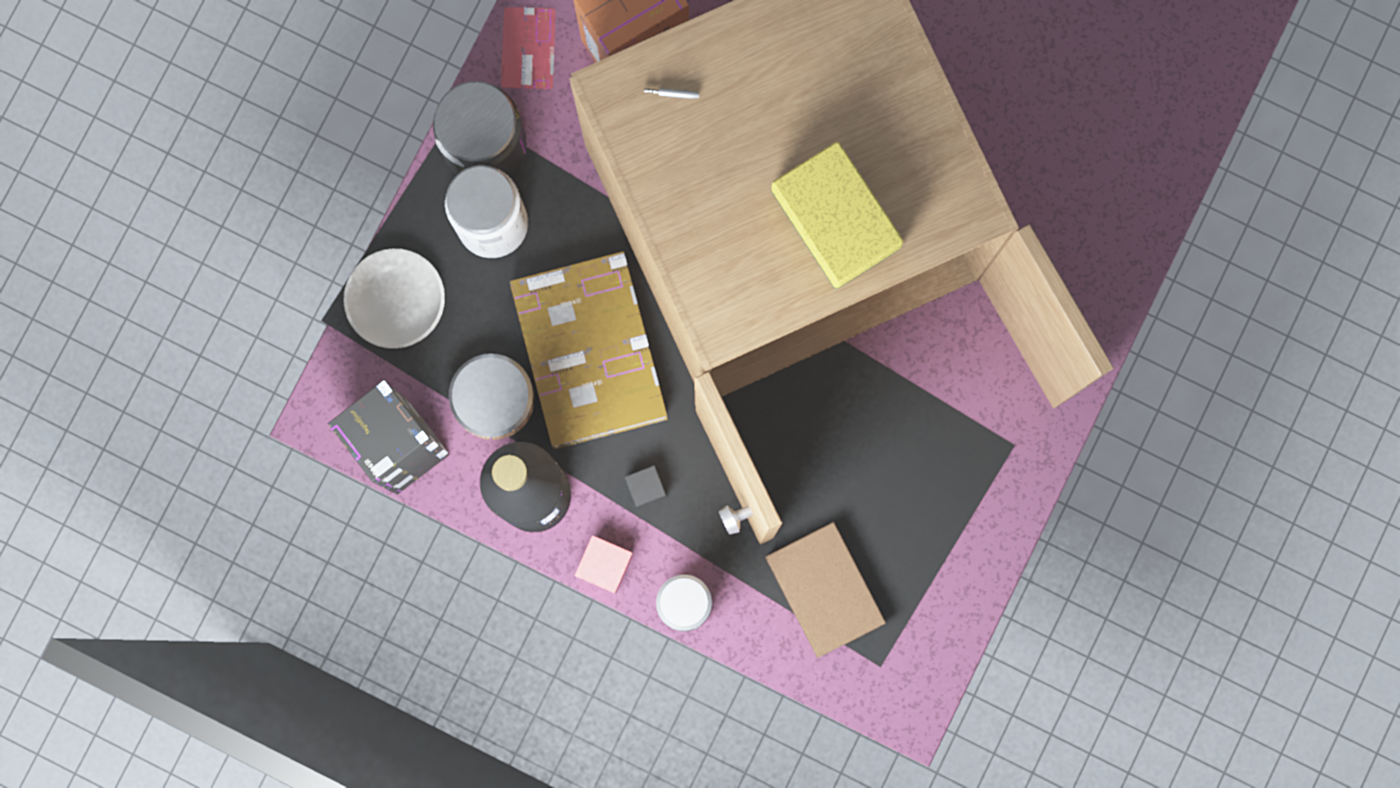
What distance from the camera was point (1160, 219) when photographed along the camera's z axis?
92.42 inches

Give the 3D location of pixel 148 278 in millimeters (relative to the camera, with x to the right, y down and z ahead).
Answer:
(-726, -152, 2980)

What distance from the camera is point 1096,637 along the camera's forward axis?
9.594 feet

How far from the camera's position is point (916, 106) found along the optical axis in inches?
81.63

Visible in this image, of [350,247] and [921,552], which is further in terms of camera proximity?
[350,247]

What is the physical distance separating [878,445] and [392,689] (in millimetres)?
894

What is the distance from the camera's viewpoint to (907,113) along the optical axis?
6.800 feet

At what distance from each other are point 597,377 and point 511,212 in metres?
0.20

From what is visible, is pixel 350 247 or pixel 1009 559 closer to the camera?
pixel 1009 559

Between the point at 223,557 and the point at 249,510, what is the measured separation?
6.9 cm

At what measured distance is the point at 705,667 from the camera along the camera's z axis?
2.92m

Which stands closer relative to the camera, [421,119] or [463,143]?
[463,143]

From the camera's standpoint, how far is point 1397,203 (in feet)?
9.80

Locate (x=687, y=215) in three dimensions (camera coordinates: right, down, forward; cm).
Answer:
(-1.1, -16.3, 206.2)

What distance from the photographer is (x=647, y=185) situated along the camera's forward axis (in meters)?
2.06

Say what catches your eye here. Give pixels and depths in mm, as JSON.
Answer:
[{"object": "card", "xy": [528, 48], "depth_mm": 2368}]

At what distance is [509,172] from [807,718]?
3.048 feet

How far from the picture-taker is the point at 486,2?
3.02 m
